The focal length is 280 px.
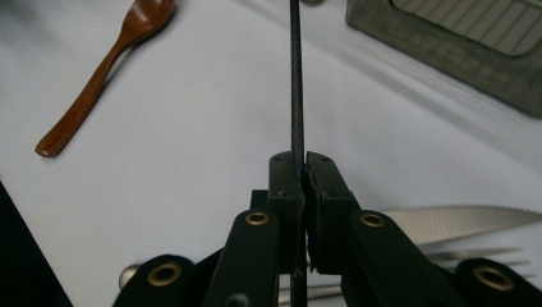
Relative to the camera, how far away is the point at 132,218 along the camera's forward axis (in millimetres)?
178

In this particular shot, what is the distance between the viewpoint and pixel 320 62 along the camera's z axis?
20.8 centimetres

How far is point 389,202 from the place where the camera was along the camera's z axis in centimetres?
15.8

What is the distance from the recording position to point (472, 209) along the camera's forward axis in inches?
5.83

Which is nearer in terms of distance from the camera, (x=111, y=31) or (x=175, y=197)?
(x=175, y=197)

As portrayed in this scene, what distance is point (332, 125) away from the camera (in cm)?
18.4

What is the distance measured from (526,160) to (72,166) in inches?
11.57

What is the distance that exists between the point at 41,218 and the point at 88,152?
2.06 inches

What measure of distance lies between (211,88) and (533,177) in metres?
0.21

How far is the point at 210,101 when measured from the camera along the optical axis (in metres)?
0.21

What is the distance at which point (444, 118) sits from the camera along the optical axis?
0.572 feet

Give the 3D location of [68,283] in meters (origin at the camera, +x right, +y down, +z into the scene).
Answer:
(-0.122, 0.078, 0.166)

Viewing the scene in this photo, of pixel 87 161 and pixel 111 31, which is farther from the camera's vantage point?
pixel 111 31

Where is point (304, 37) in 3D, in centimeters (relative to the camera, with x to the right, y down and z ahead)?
(2.7, -9.2, 22.1)

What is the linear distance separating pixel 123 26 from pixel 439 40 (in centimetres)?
24.7

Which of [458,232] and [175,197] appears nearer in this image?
[458,232]

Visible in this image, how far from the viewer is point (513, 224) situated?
142 mm
